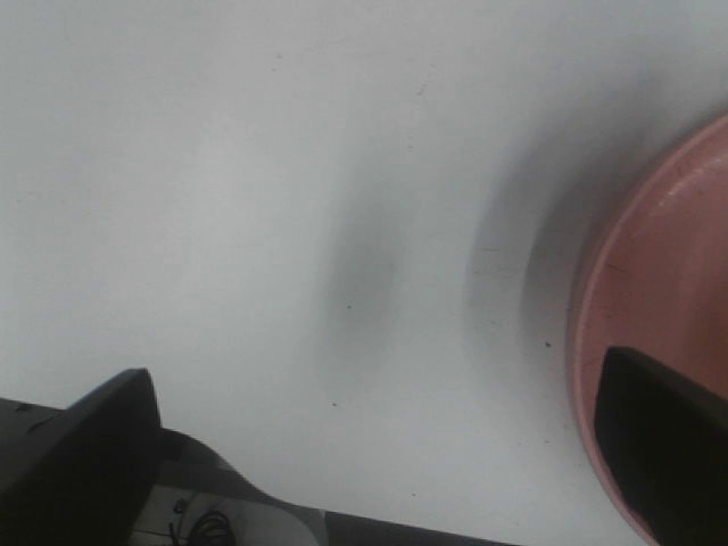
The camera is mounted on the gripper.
Would you say the pink plate seen at (651, 295) is left or right of the gripper? Answer in JSON.

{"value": "right"}

Is the pink plate seen at (651, 295) still farther away than 0.05 m along the line the tool tip is pointing? Answer in JSON.

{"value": true}

